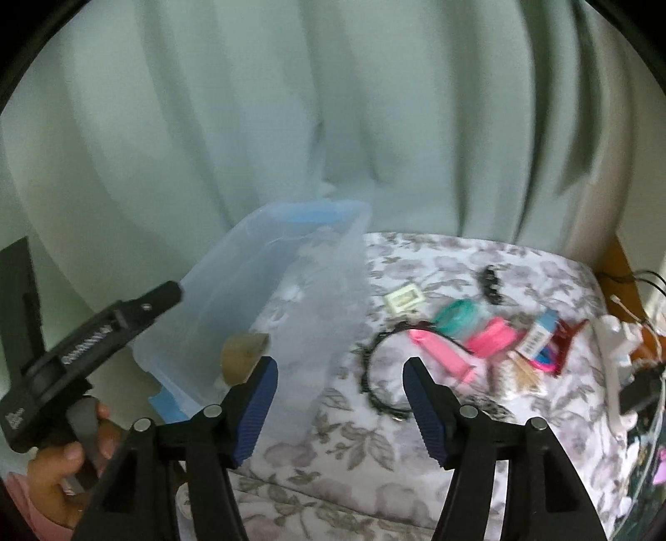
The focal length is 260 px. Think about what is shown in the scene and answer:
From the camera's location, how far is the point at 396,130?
1.086ft

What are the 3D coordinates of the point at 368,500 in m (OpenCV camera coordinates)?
(0.033, 0.221, 0.203)

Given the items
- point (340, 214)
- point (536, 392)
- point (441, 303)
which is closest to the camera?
point (536, 392)

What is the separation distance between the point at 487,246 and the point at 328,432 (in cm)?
41.9

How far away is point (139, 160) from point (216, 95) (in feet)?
0.57

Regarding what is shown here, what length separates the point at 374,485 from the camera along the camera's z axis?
0.709ft

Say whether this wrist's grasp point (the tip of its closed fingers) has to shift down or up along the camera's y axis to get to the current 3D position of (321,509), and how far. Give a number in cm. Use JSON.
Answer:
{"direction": "down", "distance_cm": 18.8}

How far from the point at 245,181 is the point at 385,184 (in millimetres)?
263

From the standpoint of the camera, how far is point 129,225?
27.2 centimetres

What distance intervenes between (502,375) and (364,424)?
0.575 ft

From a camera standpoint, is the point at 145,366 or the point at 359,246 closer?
the point at 145,366

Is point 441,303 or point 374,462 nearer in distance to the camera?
point 374,462

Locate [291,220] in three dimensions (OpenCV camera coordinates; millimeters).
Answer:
(-68, -110, 373)

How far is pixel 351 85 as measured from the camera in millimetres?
287

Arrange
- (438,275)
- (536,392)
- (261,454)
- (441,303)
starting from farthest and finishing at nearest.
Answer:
(438,275) > (441,303) > (261,454) > (536,392)

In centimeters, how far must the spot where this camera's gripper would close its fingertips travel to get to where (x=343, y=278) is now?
16.0

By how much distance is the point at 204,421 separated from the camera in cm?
6.8

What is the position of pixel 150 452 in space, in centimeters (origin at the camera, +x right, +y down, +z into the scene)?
(-5.5, 4.7, 4.9)

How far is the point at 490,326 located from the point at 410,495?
0.702 feet

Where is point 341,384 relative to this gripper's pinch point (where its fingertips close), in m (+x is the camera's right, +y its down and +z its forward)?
(0.005, 0.083, 0.192)

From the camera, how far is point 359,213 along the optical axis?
298mm

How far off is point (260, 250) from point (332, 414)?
27.7cm

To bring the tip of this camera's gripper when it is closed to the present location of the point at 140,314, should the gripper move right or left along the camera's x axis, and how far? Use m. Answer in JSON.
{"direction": "left", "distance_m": 0.120}

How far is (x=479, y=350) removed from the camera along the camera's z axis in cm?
26.9

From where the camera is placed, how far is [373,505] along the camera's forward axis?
0.650 ft

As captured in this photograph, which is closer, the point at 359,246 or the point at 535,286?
the point at 359,246

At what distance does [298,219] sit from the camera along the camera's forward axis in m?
0.37
